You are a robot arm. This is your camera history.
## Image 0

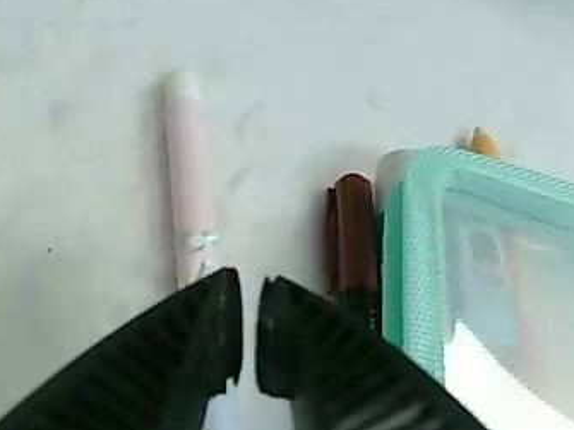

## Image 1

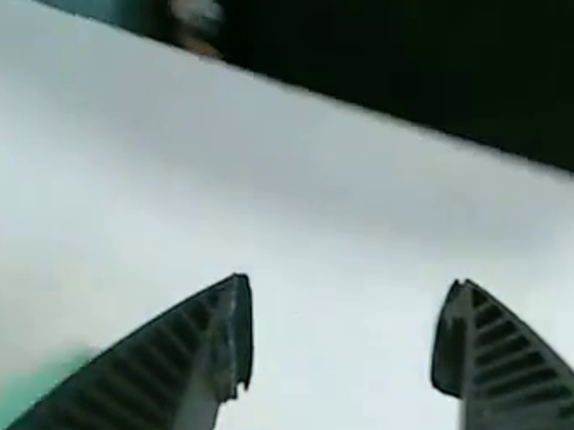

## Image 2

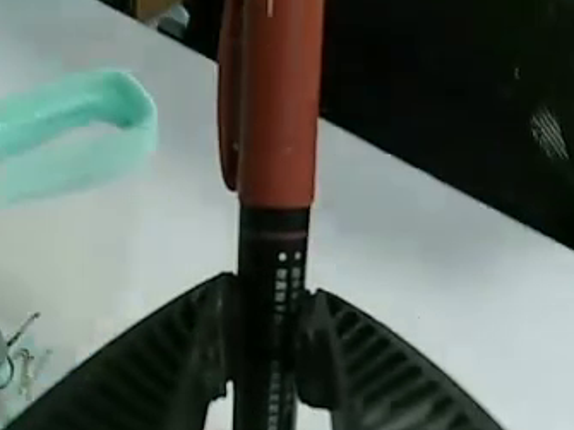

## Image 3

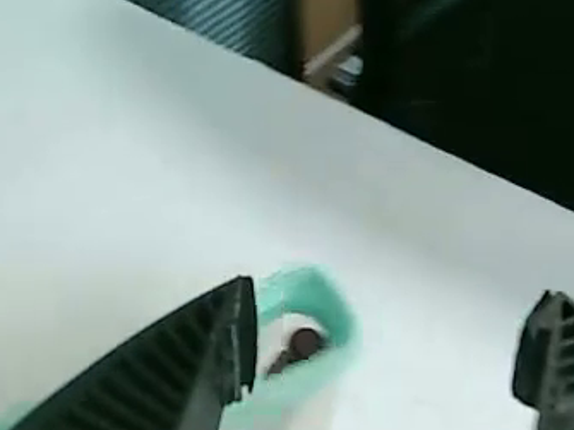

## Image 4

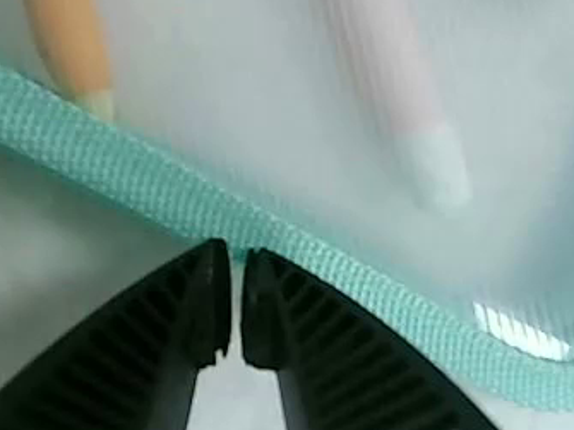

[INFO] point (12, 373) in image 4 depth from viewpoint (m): 0.149
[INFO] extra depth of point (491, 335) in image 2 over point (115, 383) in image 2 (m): 0.373
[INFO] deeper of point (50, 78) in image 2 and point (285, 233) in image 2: point (50, 78) in image 2
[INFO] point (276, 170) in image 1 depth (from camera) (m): 0.481
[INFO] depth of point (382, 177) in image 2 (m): 0.542
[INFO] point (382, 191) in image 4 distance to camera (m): 0.153
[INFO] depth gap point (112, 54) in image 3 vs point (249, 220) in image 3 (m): 0.095
